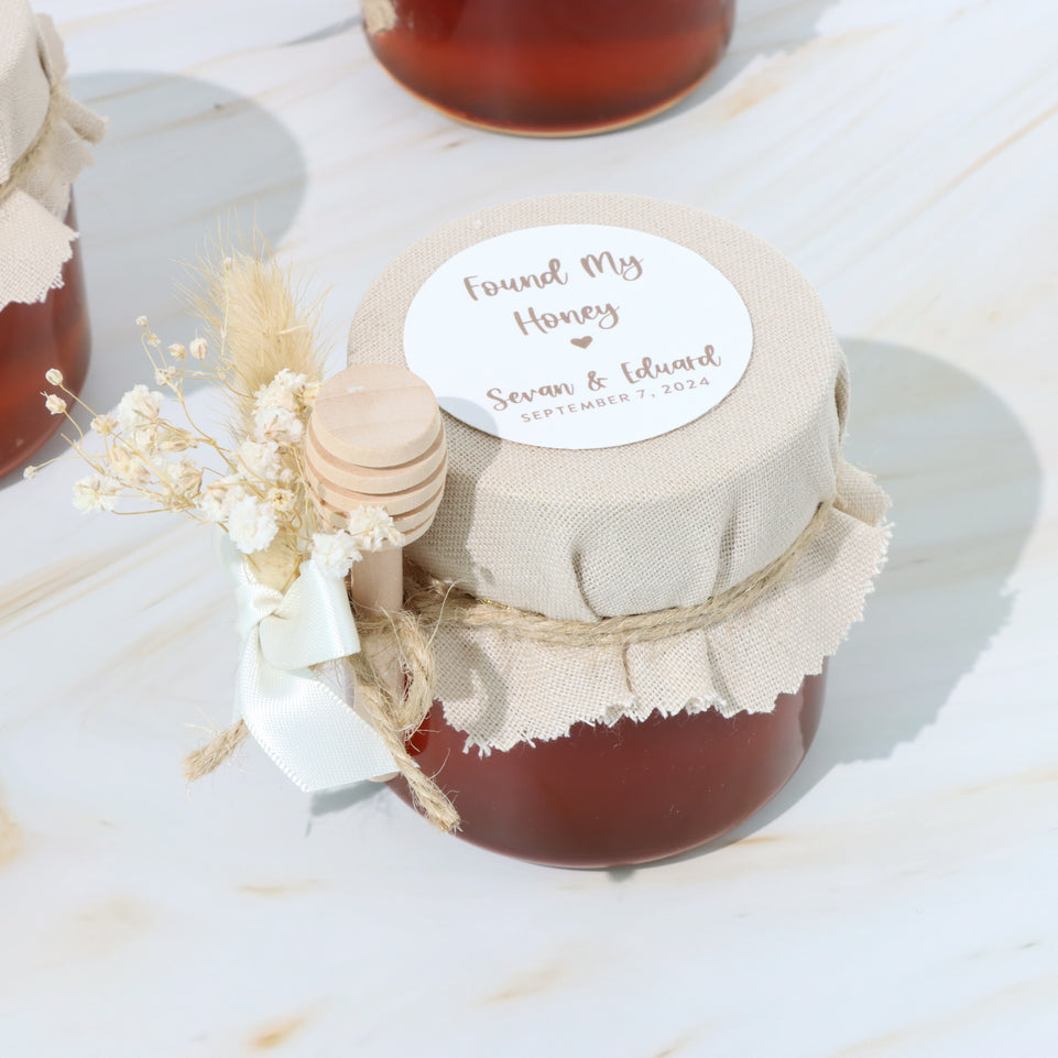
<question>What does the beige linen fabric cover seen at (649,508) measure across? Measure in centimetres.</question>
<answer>7.6 cm</answer>
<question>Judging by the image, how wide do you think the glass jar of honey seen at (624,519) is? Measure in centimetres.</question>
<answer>6.5 cm</answer>
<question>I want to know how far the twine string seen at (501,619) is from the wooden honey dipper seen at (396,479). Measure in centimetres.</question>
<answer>3.9 cm</answer>
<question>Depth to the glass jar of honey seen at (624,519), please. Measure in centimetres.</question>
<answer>29.1 cm</answer>
